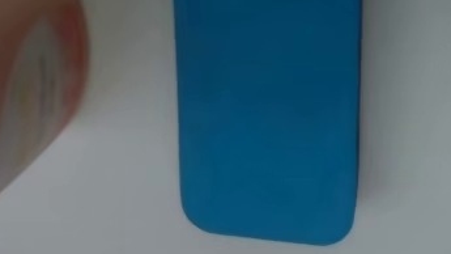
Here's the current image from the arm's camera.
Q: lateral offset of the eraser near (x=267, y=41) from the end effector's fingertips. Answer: About 0.6 cm to the right.
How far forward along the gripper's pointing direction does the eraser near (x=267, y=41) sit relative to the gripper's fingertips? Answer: Close to 9.5 cm.
